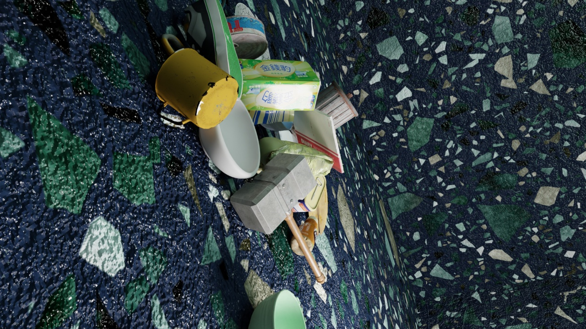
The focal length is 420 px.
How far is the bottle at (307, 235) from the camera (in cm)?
112.6
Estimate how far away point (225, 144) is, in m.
0.770
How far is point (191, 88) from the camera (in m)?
0.628
